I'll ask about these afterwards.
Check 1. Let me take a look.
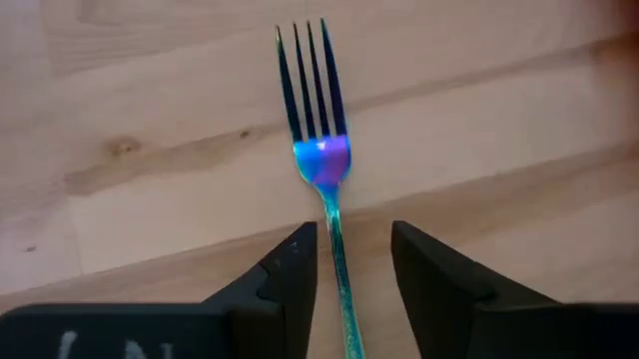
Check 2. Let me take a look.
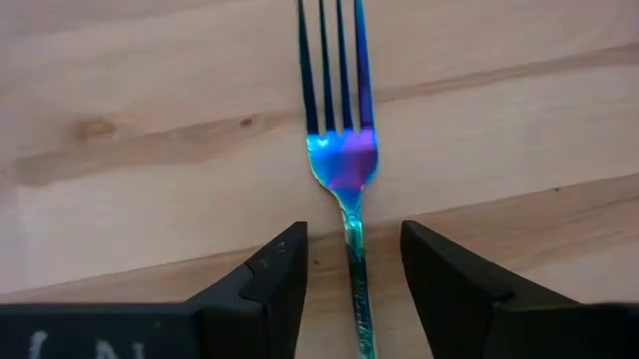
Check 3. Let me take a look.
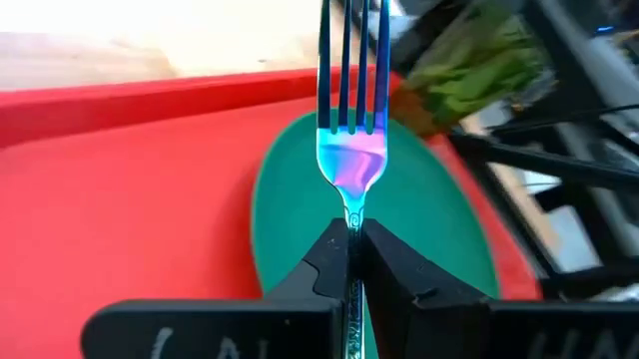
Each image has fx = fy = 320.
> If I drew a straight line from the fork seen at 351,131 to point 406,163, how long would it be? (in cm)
23 cm
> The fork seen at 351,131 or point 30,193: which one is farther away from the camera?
point 30,193
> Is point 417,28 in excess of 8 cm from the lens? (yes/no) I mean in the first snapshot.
yes
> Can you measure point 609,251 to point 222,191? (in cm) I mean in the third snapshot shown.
61 cm
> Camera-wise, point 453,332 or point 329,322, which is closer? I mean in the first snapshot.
point 453,332
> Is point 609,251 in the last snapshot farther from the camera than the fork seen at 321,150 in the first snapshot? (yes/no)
yes
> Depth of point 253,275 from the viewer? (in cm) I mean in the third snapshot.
23 cm
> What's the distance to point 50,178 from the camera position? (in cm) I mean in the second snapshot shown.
12 cm
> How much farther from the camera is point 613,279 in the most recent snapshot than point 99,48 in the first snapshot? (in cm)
19 cm
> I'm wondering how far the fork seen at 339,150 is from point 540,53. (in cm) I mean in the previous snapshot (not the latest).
9 cm
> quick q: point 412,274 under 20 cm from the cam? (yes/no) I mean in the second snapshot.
yes
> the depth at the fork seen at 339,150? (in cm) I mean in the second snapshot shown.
12 cm
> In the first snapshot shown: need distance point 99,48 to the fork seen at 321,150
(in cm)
12 cm
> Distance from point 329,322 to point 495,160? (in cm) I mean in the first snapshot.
11 cm
